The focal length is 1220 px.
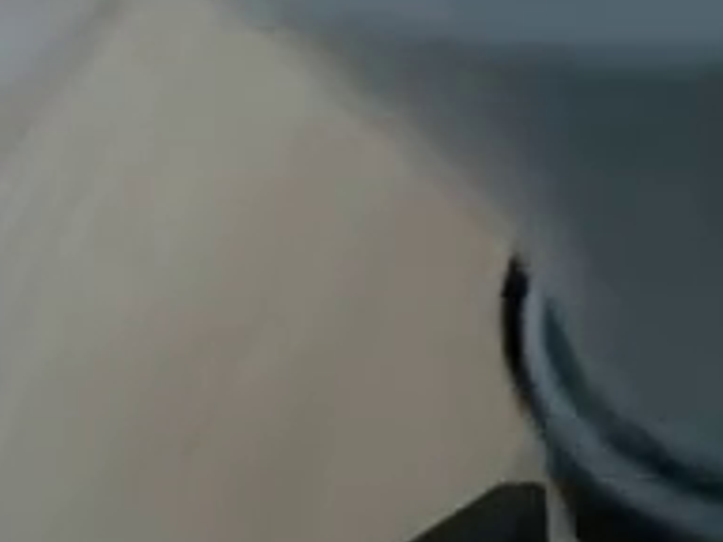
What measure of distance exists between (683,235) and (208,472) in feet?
0.446

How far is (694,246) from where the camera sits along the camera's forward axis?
5.5 centimetres

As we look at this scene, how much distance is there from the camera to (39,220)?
236 millimetres

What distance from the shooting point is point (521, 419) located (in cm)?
16.9

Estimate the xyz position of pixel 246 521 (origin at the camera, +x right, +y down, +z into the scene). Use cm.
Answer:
(-1.5, 3.4, 17.4)

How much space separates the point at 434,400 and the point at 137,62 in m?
0.117

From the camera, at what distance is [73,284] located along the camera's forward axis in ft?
0.724

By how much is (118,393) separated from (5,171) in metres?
0.068

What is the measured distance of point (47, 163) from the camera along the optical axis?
0.248 meters

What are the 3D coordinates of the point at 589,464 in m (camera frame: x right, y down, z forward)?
(0.014, 0.012, 0.078)

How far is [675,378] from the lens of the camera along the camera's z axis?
0.067m

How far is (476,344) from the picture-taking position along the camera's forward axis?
0.182 meters

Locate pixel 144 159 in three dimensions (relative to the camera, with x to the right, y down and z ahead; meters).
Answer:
(-0.037, -0.020, 0.240)

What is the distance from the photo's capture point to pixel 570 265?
6.4 centimetres

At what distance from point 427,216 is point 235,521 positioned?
59mm

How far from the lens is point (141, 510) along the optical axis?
18.2 cm

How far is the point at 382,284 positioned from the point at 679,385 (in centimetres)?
13.1

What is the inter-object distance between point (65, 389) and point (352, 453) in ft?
0.168
